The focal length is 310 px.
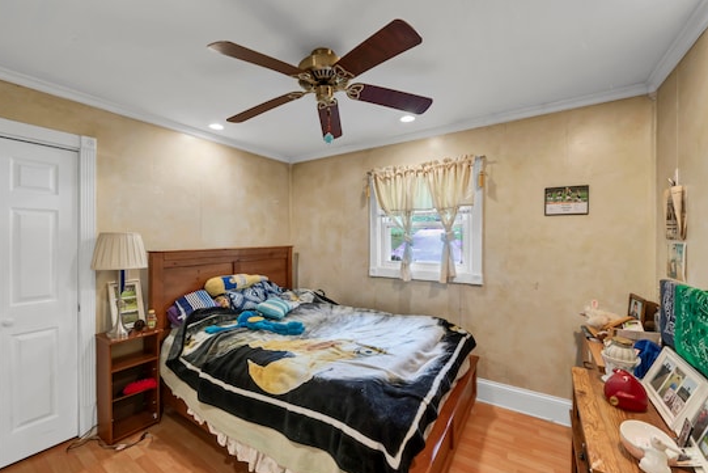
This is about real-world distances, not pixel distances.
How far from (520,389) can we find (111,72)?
4033 mm

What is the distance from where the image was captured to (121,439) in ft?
7.46

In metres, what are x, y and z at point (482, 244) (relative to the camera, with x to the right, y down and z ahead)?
(1.20, 0.07, 3.00)

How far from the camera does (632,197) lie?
2.45 m

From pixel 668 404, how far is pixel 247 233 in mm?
3505

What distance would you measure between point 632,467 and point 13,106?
147 inches

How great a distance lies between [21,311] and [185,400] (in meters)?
1.28

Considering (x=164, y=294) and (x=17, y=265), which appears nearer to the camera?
(x=17, y=265)

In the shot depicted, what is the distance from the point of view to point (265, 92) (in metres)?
2.32

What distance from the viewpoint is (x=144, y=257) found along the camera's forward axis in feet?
7.86

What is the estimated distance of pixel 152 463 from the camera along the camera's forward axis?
2.06 meters

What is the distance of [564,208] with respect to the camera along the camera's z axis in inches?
105

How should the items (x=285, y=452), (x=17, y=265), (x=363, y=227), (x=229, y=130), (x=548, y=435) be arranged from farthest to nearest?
1. (x=363, y=227)
2. (x=229, y=130)
3. (x=548, y=435)
4. (x=17, y=265)
5. (x=285, y=452)

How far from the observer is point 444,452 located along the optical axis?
2.01 m

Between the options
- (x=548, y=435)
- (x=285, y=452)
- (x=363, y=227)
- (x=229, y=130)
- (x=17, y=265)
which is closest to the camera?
(x=285, y=452)

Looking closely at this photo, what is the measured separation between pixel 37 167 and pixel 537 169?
3.91 meters

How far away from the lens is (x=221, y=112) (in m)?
2.65

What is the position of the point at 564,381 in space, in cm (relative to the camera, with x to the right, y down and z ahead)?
(175, 121, 269)

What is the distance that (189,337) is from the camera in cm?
244

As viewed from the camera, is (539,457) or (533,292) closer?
(539,457)

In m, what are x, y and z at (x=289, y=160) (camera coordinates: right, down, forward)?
(-0.88, -1.03, 4.19)

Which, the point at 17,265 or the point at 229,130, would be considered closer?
the point at 17,265

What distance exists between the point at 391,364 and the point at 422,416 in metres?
0.40
